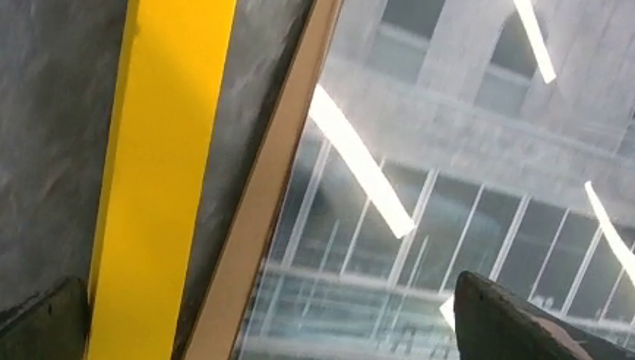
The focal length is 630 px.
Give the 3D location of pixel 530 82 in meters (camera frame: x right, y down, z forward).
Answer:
(0.062, -0.028, 0.190)

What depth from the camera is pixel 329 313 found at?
0.187 m

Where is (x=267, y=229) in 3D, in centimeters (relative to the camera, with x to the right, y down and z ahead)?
(-1.4, 1.4, 17.2)

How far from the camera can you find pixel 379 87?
17.3 cm

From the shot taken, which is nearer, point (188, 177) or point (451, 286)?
point (188, 177)

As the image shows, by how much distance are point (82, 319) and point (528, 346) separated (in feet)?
0.306

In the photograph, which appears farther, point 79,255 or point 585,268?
point 585,268

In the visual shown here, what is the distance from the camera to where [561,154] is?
0.201 meters

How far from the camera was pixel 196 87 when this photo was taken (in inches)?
5.29

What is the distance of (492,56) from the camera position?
0.599 feet

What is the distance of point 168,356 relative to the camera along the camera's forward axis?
14.8cm

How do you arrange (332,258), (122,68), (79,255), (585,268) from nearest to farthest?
(122,68)
(79,255)
(332,258)
(585,268)

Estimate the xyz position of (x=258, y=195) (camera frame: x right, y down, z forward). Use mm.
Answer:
(-16, 4, 169)

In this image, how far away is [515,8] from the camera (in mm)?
181

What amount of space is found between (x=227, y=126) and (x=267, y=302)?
0.051 metres

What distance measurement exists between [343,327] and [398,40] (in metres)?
0.084

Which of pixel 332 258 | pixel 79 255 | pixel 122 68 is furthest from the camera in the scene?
pixel 332 258

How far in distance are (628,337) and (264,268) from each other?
148 millimetres

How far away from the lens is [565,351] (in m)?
0.097

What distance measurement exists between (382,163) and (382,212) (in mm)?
15

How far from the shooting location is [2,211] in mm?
149

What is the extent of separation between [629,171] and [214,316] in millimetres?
143
